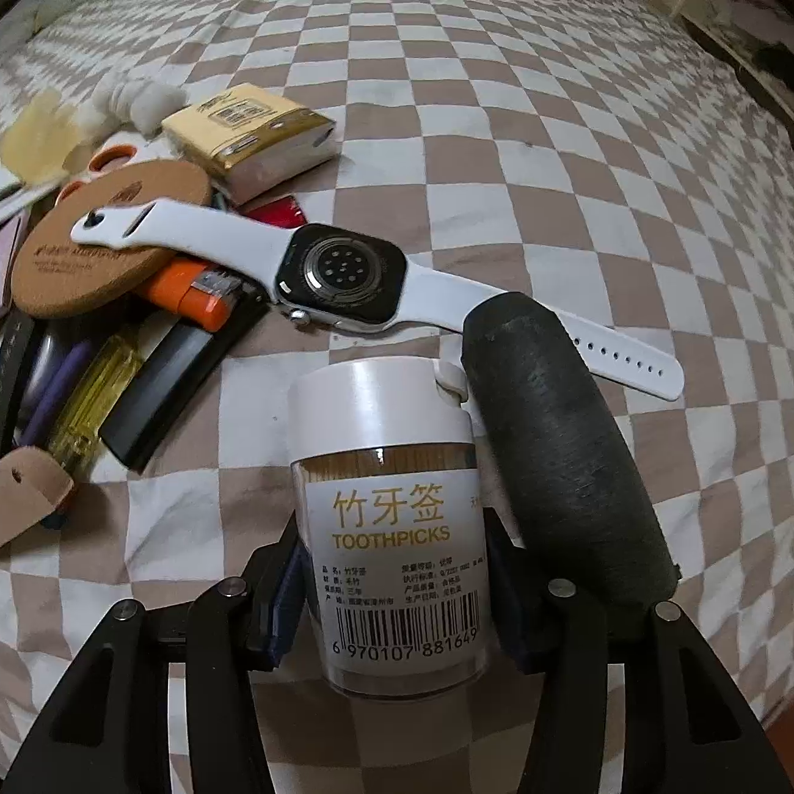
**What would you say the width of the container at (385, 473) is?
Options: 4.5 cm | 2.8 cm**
4.5 cm

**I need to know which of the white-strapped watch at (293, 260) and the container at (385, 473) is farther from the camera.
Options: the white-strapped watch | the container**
the white-strapped watch

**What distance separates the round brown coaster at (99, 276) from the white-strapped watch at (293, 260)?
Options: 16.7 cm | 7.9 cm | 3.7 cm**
7.9 cm

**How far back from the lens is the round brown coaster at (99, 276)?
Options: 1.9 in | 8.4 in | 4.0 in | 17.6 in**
4.0 in

